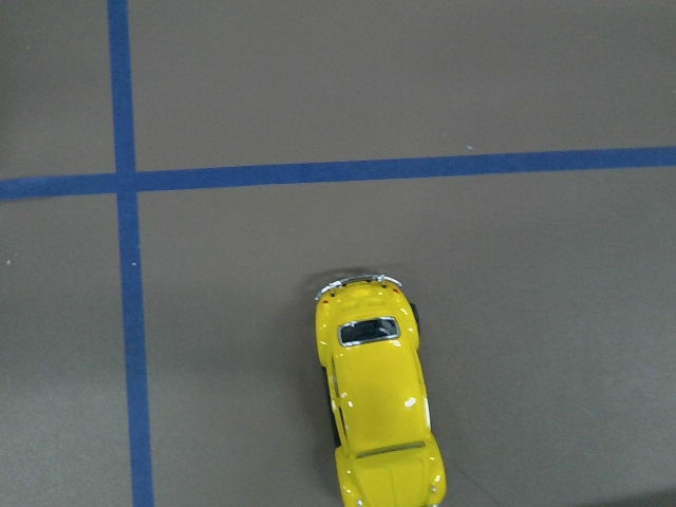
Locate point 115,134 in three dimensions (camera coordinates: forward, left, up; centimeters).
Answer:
(24.5, 11.2, 5.9)

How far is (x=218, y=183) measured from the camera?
244 millimetres

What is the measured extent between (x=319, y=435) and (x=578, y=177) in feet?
0.595

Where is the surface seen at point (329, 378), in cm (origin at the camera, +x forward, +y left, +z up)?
(22.0, 0.4, -5.7)

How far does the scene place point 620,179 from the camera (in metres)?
0.244

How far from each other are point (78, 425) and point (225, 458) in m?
0.074

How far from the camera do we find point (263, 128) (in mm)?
246

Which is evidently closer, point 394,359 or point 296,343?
point 394,359

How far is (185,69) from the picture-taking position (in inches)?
9.74

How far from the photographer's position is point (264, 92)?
24.7cm

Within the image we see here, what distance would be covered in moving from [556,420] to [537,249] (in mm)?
85

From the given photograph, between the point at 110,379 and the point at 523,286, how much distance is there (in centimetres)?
20.9

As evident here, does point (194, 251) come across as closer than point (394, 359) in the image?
No

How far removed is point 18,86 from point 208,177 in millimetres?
107

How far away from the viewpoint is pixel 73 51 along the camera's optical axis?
0.811 ft

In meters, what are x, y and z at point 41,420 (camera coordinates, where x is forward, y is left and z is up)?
(0.238, 0.145, -0.083)

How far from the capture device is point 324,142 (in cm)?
24.6

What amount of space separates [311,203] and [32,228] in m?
0.139

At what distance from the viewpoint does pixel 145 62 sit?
24.7 centimetres

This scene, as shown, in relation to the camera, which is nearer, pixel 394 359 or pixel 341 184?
pixel 394 359

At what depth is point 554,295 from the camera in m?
0.241
